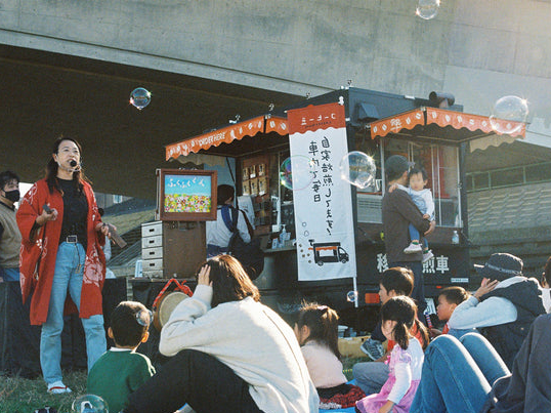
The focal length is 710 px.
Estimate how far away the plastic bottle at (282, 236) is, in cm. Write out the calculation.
Edges: (284, 225), (281, 246)
Real size ~ 28.6 cm
Size in pixels = sqrt((284 - 281)**2 + (246 - 225)**2) = 21 px
Depth = focal length * real size / size in pixels = 710 * 28.6 / 21 = 967.0 cm
